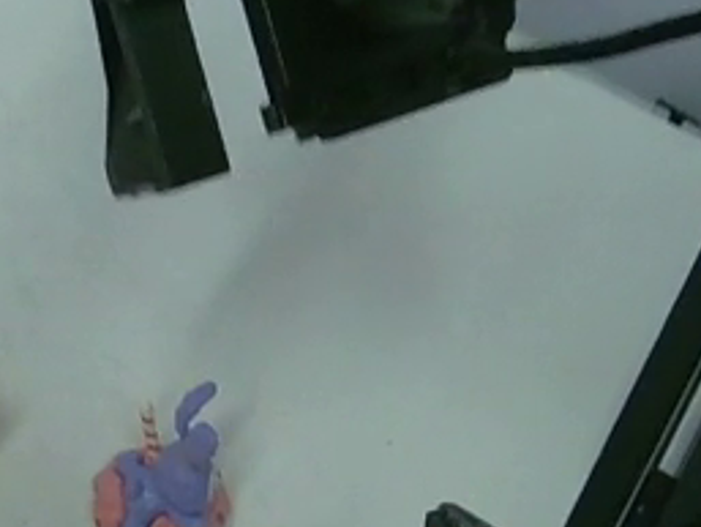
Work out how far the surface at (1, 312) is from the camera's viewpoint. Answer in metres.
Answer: 0.531 metres
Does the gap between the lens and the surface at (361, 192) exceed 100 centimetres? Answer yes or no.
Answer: No
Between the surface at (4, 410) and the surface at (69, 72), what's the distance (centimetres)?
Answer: 21.0 centimetres
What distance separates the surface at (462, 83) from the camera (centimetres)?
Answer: 34.8 centimetres
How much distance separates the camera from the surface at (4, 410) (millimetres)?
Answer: 505 millimetres
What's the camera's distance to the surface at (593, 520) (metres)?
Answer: 0.544 metres
